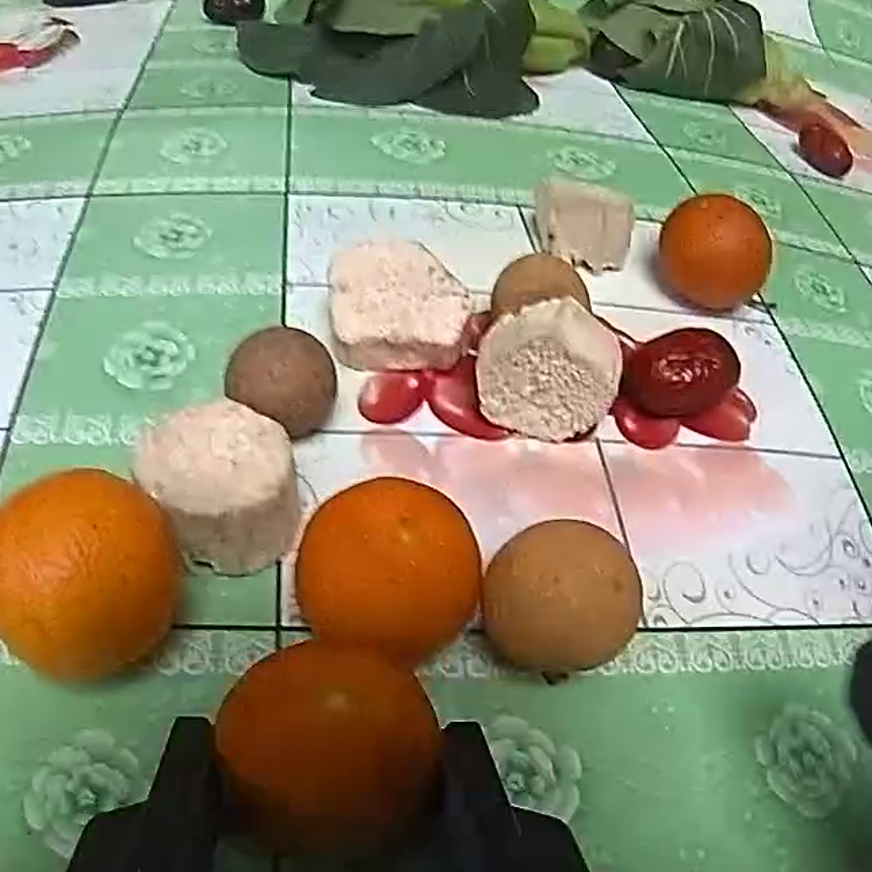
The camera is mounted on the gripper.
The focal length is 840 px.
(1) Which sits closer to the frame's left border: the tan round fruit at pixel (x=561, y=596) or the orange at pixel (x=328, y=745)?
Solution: the orange
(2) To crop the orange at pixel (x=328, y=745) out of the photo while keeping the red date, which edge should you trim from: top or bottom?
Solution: bottom
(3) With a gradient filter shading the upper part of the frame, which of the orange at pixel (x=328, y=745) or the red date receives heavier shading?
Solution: the red date
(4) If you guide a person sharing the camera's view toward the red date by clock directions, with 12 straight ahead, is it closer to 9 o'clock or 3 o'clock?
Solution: 3 o'clock
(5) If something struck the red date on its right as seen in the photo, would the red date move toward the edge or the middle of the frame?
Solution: the middle
